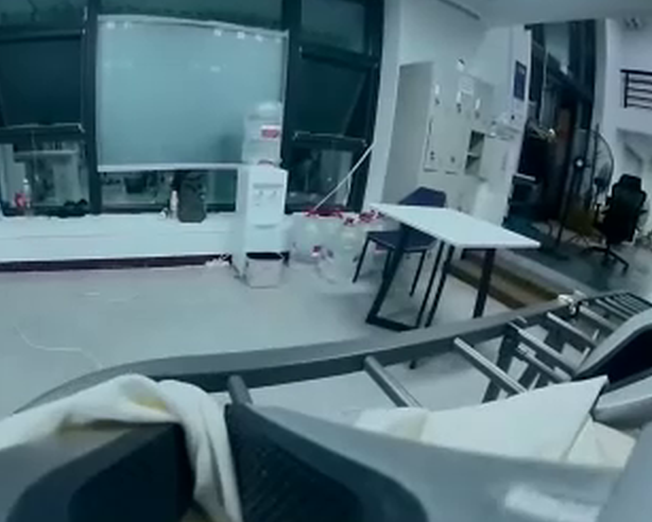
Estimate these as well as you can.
Q: distance the surface at (160, 41) and the surface at (336, 196)
1: 473 centimetres 2: 2164 centimetres 3: 1012 centimetres 4: 221 centimetres
A: 4
Q: distance the surface at (415, 32) and the surface at (194, 153)
1: 114 centimetres 2: 1034 centimetres 3: 238 centimetres 4: 496 centimetres
A: 3
Q: distance the surface at (45, 319) and the surface at (221, 122)
1: 75 centimetres 2: 125 centimetres 3: 343 centimetres 4: 207 centimetres
A: 4
Q: When you look at this picture and think about how far things are from the camera, which would you say is nearer, the surface at (160, 41) or the surface at (45, 319)?
1: the surface at (160, 41) 2: the surface at (45, 319)
A: 2
Q: Given 100 centimetres, is the surface at (194, 153) nearer the camera than that?
1: Yes 2: No
A: 2
